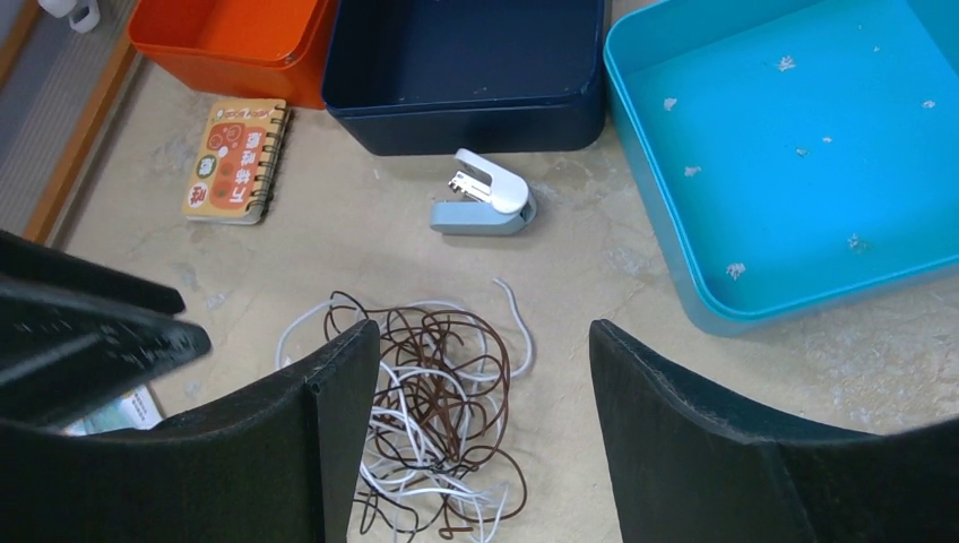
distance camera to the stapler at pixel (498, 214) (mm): 307
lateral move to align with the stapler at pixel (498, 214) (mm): right by 8
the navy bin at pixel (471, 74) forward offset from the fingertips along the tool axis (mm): 268
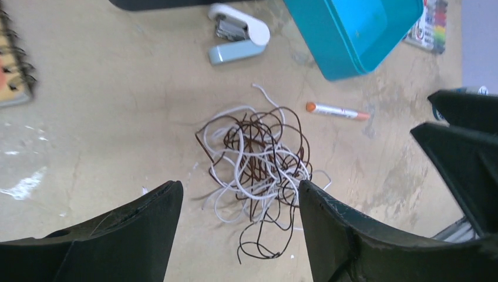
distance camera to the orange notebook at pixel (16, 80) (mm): 180
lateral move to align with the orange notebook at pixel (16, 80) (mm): left by 163
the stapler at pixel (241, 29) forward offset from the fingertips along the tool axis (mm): 182
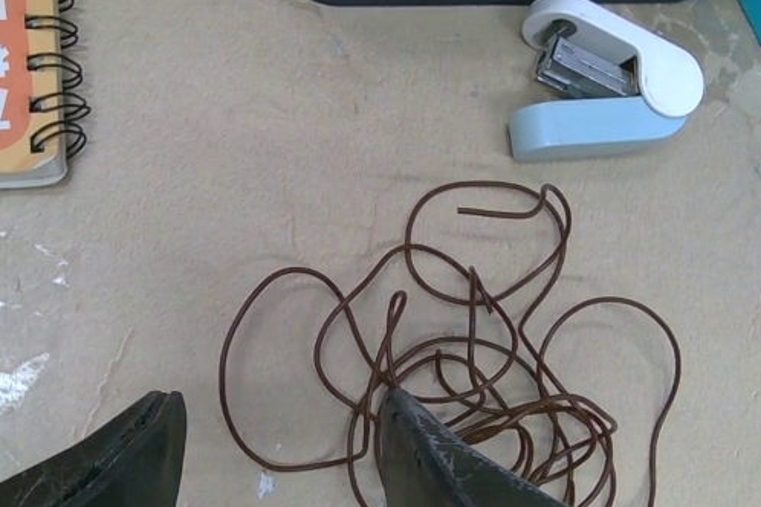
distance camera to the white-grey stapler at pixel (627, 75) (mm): 232
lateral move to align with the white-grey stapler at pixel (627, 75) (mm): right by 119
